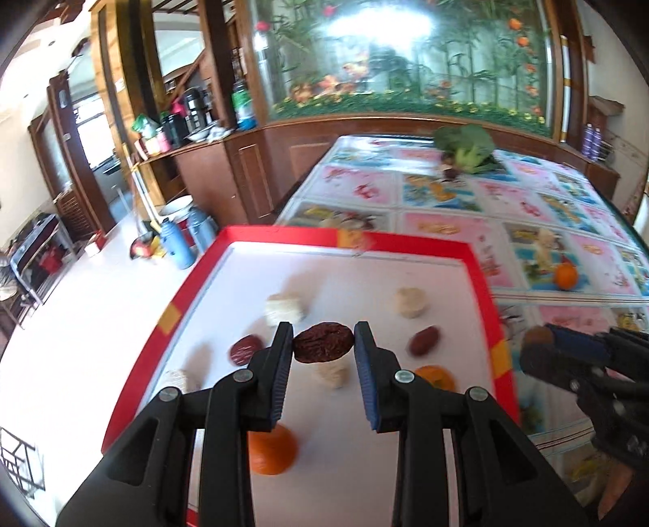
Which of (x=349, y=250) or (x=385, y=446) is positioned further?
(x=349, y=250)

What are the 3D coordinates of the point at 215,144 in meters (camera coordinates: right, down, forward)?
(-0.569, -0.661, 1.142)

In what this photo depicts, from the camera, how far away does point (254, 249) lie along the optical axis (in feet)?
0.848

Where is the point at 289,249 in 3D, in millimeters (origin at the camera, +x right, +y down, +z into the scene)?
(-32, -18, 252)

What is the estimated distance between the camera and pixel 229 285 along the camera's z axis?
223 millimetres

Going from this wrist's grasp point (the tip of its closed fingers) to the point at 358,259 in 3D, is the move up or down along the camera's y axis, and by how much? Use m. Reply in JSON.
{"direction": "up", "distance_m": 0.042}

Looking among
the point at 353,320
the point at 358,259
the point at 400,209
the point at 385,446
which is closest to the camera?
the point at 385,446

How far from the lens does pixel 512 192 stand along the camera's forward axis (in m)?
0.332

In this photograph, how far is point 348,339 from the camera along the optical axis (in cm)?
11.8

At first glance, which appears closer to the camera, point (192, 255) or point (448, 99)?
point (448, 99)

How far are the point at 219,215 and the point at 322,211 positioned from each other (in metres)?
1.378

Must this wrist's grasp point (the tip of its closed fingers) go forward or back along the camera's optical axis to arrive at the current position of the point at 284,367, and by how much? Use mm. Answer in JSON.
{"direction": "back", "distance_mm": 36}

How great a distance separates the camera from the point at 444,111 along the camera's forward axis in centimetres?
98.4

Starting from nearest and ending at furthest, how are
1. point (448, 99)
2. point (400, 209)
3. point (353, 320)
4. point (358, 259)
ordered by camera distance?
1. point (353, 320)
2. point (358, 259)
3. point (400, 209)
4. point (448, 99)

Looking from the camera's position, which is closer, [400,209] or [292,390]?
[292,390]

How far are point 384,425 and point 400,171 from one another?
0.433 metres

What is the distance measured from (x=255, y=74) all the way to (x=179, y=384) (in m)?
1.439

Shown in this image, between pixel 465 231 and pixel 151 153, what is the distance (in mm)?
1840

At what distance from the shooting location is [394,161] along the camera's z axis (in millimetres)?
454

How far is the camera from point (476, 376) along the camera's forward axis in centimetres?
13.8

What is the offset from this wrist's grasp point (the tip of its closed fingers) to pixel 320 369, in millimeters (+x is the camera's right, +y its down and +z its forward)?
(-1, 33, 24)

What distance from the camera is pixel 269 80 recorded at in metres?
1.065

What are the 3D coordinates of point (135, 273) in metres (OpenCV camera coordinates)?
(-1.449, 0.045, 1.550)

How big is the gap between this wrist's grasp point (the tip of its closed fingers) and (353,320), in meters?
0.062

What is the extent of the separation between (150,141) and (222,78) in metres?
0.661

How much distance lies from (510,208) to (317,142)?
44.48 inches

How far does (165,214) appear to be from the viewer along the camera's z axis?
1.496 meters
